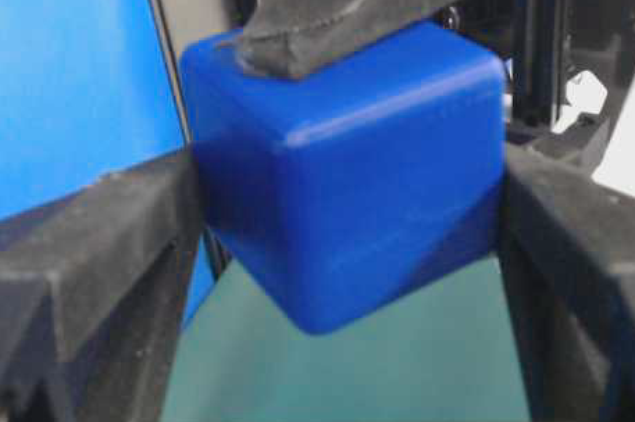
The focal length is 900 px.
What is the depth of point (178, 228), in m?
0.14
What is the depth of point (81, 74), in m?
0.55
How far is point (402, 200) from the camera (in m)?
0.13
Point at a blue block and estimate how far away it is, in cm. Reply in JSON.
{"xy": [352, 176], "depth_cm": 12.6}
